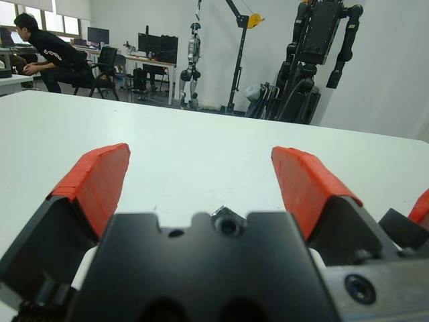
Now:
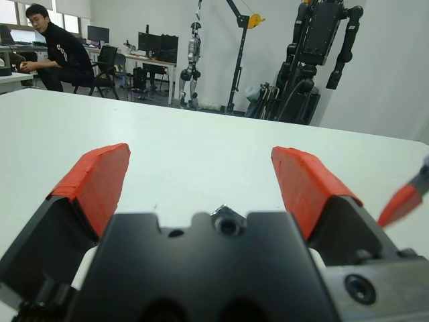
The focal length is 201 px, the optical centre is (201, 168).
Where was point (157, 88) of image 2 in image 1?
[158, 88]
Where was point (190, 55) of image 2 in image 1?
[190, 55]
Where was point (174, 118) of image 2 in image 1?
[174, 118]
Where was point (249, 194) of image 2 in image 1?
[249, 195]
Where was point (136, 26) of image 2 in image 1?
[136, 27]
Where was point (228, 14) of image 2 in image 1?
[227, 14]
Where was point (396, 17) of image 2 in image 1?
[396, 16]
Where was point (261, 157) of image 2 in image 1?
[261, 158]
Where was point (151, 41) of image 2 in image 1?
[150, 42]
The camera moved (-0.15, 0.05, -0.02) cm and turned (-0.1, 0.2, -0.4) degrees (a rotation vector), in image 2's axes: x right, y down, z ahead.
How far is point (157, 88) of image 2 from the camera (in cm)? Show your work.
Same point in image 1: (158, 88)
Lens distortion: small
Without the rotation = (158, 88) rotated by (0.1, -0.2, 0.4) degrees = (158, 87)
Shift in x = 158 - 157 = 1 px, too small to triangulate
Depth ≈ 362.6 cm
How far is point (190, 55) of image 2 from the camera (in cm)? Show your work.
Same point in image 1: (190, 55)
Lens distortion: small
Without the rotation = (190, 55) rotated by (0.1, -0.2, 0.4) degrees = (190, 54)
Shift in y = 54 - 55 = -1 px, too small to triangulate
Depth ≈ 252.2 cm
